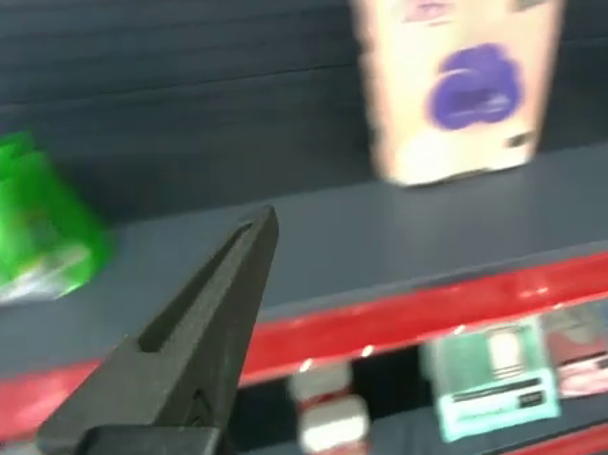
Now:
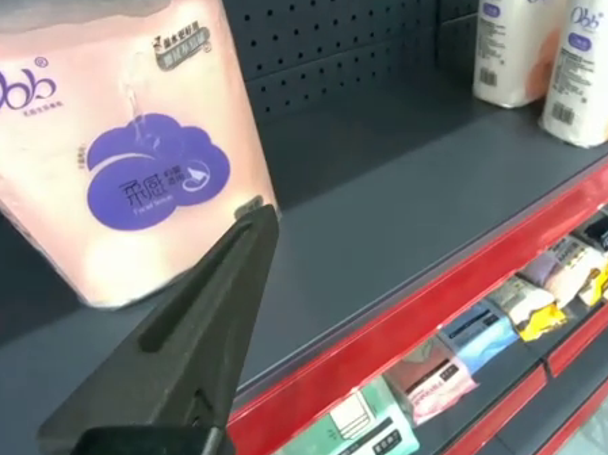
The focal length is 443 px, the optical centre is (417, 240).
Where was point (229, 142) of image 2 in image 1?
[532, 81]
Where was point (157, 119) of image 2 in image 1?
[495, 49]
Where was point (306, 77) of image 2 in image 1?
[569, 53]
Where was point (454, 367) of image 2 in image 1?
out of view
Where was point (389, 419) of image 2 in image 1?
[539, 379]
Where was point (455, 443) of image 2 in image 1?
[592, 429]
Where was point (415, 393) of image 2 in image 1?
[567, 368]
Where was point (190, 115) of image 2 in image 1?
[518, 51]
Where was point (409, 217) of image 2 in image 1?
out of view
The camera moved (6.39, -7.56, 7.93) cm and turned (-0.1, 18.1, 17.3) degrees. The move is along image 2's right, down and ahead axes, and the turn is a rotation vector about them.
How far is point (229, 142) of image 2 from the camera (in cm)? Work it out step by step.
In image 1: (532, 81)
Lens distortion: small
Without the rotation = (532, 81) rotated by (0.1, -18.1, -17.3) degrees = (340, 77)
Parallax in x = 340 - 229 = 111 px
Pixels from centre = 340 - 417 = -77 px
Depth = (focal length × move right - pixels from centre × move ahead) / parallax = (443 × 6.39 - (-77) × 7.93) / 111 = (2830.77 - (-610.61)) / 111 = 3441.38 / 111 = 31.0 cm
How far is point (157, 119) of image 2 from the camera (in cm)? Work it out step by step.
In image 1: (495, 49)
Lens distortion: small
Without the rotation = (495, 49) rotated by (0.1, -18.1, -17.3) degrees = (294, 52)
Parallax in x = 294 - 157 = 137 px
Pixels from centre = 294 - 417 = -123 px
Depth = (focal length × move right - pixels from centre × move ahead) / parallax = (443 × 6.39 - (-123) × 7.93) / 137 = (2830.77 - (-975.39)) / 137 = 3806.16 / 137 = 27.8 cm
